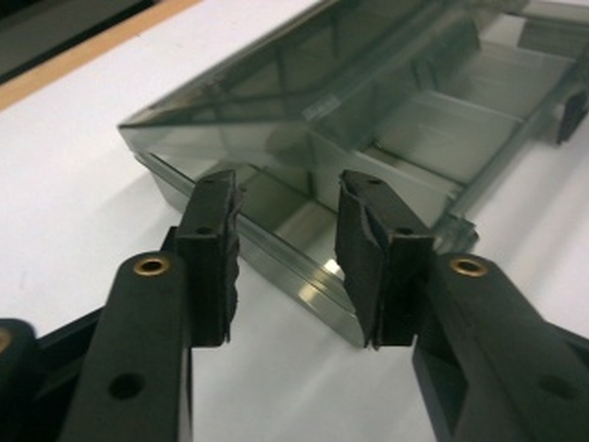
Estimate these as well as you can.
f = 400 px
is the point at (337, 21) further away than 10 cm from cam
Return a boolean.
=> true
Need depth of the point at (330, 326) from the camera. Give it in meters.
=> around 0.15 m
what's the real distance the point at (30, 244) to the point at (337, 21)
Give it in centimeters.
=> around 21 cm
